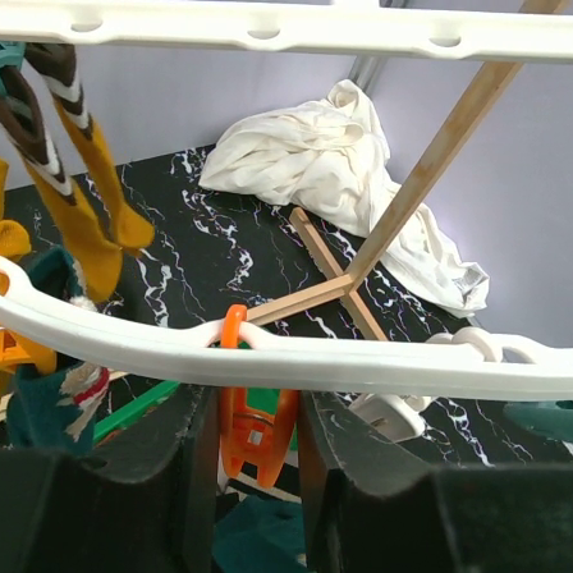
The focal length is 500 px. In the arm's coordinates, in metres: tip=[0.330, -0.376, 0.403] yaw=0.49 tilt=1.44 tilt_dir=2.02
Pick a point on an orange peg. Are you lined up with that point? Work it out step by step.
Orange peg: at (257, 429)
Spot straight below the gripper: (160, 546)
Gap right in the image: about -0.003 m
Gap up in the image: about -0.019 m (measured in the arm's xy plane; from this camera angle, the point appears above the landing spot)
Image right, in the arm's axes = (cos(yaw), sin(yaw)) = (cos(0.49), sin(0.49)) = (0.882, 0.471)
Image up, in the arm's axes = (-sin(yaw), cos(yaw)) = (-0.471, 0.882)
Move = gap right * image right + gap up * image up = -0.003 * (0.882, 0.471) + (-0.019) * (-0.471, 0.882) = (0.006, -0.018) m
New position = tip + move = (0.330, -0.376) + (0.006, -0.018) = (0.336, -0.394) m
Distance to move = sqrt(0.006^2 + (-0.018)^2) = 0.019 m
Lined up (within 0.02 m)? 0.019 < 0.02, so yes
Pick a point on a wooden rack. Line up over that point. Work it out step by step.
Wooden rack: at (434, 165)
Spot straight below the gripper: (160, 546)
Gap right in the image: about 0.196 m
Gap up in the image: about 0.301 m
Image right, in the arm's axes = (cos(yaw), sin(yaw)) = (cos(0.49), sin(0.49)) = (0.882, 0.471)
Image up, in the arm's axes = (-sin(yaw), cos(yaw)) = (-0.471, 0.882)
Move = gap right * image right + gap up * image up = 0.196 * (0.882, 0.471) + 0.301 * (-0.471, 0.882) = (0.031, 0.358) m
New position = tip + move = (0.330, -0.376) + (0.031, 0.358) = (0.361, -0.018) m
Distance to move = sqrt(0.031^2 + 0.358^2) = 0.359 m
Lined up before moving (within 0.02 m)? 0.359 >= 0.02, so no
